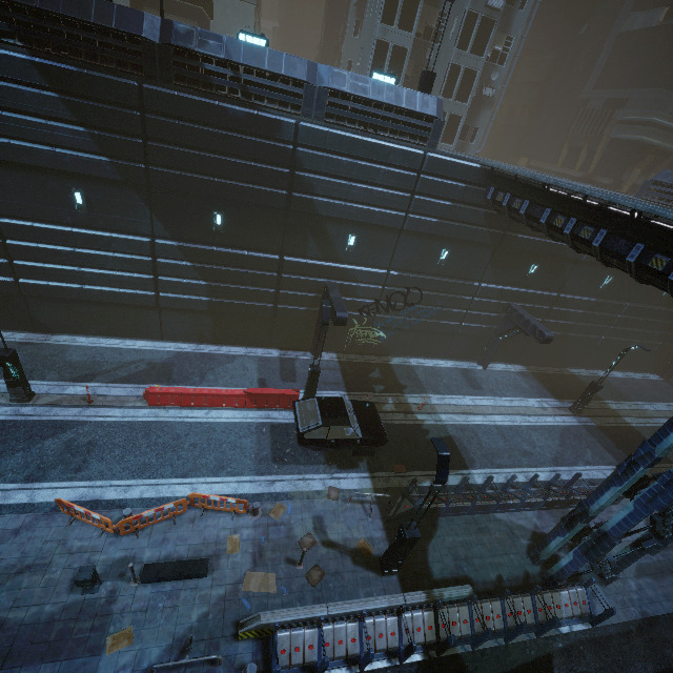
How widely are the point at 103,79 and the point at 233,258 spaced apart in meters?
7.89

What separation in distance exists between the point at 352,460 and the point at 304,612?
6252 millimetres

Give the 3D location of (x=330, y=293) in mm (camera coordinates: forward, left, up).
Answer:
(17156, 295, 2171)

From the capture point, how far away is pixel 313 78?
46.1ft

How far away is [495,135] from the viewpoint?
46.5 m

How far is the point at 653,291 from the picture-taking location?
23469mm

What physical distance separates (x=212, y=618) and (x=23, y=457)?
896 centimetres

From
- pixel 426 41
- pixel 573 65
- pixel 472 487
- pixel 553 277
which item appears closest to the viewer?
pixel 472 487

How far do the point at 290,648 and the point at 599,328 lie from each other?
27.0 m

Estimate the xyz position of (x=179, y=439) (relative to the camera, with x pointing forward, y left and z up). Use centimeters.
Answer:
(1409, 658, -429)

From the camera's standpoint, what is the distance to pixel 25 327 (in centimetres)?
1728

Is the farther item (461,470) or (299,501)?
(461,470)

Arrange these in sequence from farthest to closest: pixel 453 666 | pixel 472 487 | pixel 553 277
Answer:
pixel 553 277 > pixel 472 487 > pixel 453 666

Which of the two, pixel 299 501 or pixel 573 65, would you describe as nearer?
pixel 299 501

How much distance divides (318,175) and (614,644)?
838 inches

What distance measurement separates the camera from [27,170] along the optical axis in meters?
13.6

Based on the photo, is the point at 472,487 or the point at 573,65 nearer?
the point at 472,487

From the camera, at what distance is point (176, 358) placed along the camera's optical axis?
713 inches

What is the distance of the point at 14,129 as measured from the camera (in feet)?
41.6

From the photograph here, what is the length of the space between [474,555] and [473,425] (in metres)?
7.26

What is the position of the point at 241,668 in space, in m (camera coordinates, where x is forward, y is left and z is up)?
(8.84, 2.50, -8.72)

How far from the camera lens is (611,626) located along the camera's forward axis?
11.7 meters

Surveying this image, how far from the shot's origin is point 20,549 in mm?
9938
